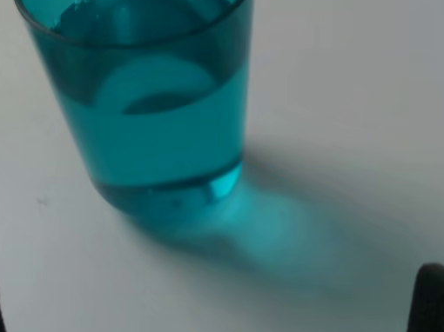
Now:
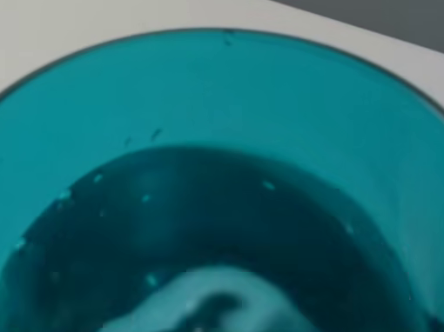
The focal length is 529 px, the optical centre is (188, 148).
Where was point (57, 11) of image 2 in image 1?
out of view
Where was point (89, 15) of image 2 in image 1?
out of view
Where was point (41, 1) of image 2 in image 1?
out of view
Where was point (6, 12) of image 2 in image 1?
out of view
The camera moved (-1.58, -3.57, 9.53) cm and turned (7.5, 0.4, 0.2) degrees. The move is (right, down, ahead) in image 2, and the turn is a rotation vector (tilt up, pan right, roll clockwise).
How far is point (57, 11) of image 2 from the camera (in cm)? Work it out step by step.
Same point in image 1: out of view, so can't triangulate
Depth ~ 27.9 cm
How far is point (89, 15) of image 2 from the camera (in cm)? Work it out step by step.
Same point in image 1: out of view, so can't triangulate
Depth ~ 27.5 cm
